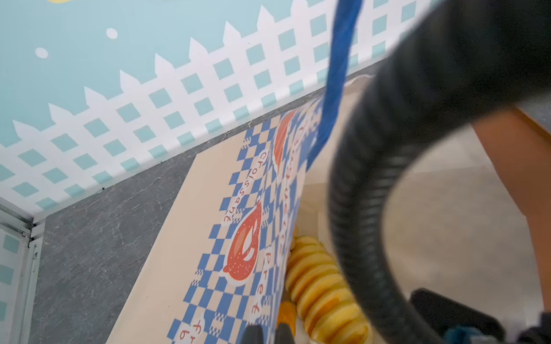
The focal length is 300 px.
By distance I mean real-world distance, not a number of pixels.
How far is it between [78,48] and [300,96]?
0.381m

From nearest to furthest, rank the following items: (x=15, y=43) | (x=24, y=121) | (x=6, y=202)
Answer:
(x=15, y=43) < (x=24, y=121) < (x=6, y=202)

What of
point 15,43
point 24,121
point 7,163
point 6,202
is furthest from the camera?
point 6,202

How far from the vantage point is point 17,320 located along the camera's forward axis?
45.7cm

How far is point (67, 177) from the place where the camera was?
0.545m

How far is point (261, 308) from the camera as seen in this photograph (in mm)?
103

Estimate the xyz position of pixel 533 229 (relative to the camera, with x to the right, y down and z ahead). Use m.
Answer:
(0.298, 0.062, 0.352)

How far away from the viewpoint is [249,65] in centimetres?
52.5

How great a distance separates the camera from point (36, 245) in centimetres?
52.6

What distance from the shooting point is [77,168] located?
0.539m

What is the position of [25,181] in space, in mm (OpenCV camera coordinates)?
(-452, 16, 519)

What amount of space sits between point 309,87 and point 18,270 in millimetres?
646

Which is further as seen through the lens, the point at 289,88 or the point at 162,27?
the point at 289,88

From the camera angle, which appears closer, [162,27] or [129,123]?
[162,27]

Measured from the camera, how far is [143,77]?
472 mm

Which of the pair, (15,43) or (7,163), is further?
(7,163)

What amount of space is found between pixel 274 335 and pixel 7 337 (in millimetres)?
622

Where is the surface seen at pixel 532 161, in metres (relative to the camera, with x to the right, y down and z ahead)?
(0.334, -0.013, 0.396)

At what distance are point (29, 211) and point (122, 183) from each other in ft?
0.685

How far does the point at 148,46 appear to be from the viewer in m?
0.443

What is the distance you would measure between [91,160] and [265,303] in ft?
1.834

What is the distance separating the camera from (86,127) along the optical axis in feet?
1.620

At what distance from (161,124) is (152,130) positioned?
0.063ft
